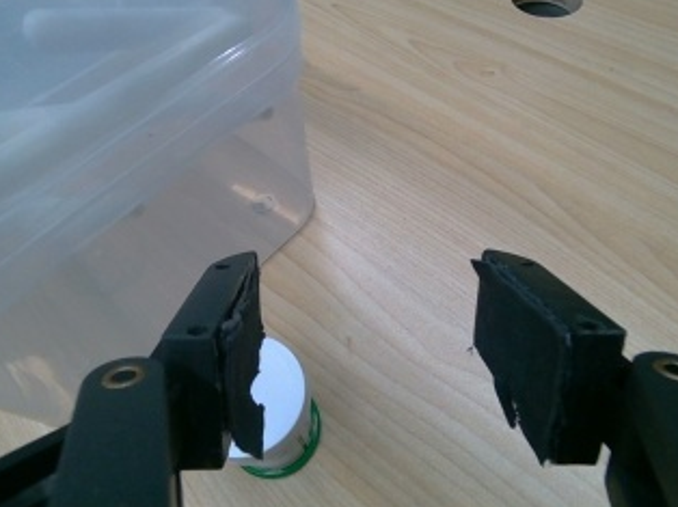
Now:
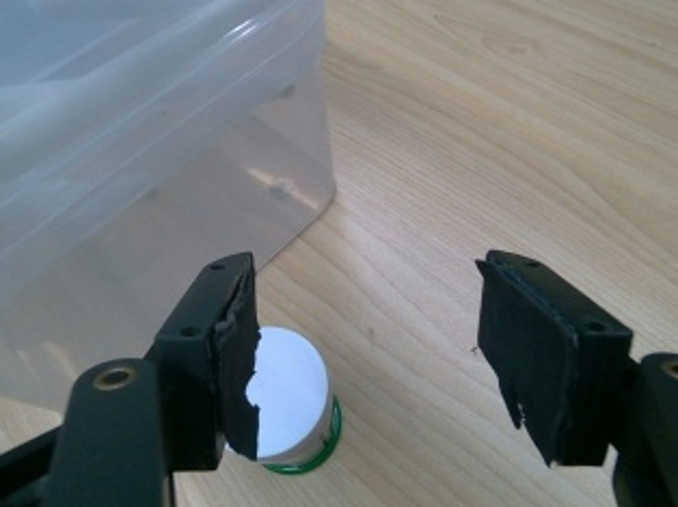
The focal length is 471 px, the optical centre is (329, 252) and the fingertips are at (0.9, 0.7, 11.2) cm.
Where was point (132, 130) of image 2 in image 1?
[122, 150]
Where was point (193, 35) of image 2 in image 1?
[180, 63]
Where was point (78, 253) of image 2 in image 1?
[66, 267]
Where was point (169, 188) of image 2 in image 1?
[154, 205]
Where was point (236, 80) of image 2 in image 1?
[219, 104]
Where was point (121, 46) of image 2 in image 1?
[112, 73]
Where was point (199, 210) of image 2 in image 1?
[184, 225]
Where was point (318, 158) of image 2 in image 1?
[298, 175]
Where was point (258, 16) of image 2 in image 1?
[239, 45]
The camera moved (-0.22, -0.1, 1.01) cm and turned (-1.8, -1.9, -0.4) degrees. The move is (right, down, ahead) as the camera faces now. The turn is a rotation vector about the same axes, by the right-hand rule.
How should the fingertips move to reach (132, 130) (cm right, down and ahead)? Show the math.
In image 1: (122, 150)
Lens distortion: small
Without the rotation = (122, 150) rotated by (1.8, 1.9, 0.4) degrees = (140, 135)
Disparity in x = 140 − 132 = 8 px, too small to triangulate
Depth by eye ≈ 13.0 cm
Right of the camera = (x − centre x) × depth / focal length = (132 − 329) × 13.0 / 471 = -5.4 cm
Down from the camera = (y − centre y) × depth / focal length = (130 − 252) × 13.0 / 471 = -3.4 cm
Offset = (right, down, depth) − fingertips = (-5.4, -3.4, 13.0) − (0.9, 0.7, 11.2) = (-6.3, -4.1, 1.8) cm
Would closing now pinch that exact spot? no
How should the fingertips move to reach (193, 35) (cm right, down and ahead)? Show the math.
In image 1: (180, 63)
Lens distortion: small
Without the rotation = (180, 63) rotated by (1.8, 1.9, 0.4) degrees = (197, 47)
Disparity in y = 47 − 35 = 12 px
Pixels from centre = 47 − 252 = -205 px
Depth = (focal length × move down − pixels from centre × move ahead) / disparity = (471 × (-0.1) − (-205) × 1.01) / 12 = (-47.1 − (-207.05)) / 12 = 159.95 / 12 = 13.3 cm
Right of the camera = (x − centre x) × depth / focal length = (193 − 329) × 13.3 / 471 = -3.8 cm
Down from the camera = (y − centre y) × depth / focal length = (35 − 252) × 13.3 / 471 = -6.1 cm
Offset = (right, down, depth) − fingertips = (-3.8, -6.1, 13.3) − (0.9, 0.7, 11.2) = (-4.7, -6.8, 2.1) cm
Would closing now pinch that exact spot? no
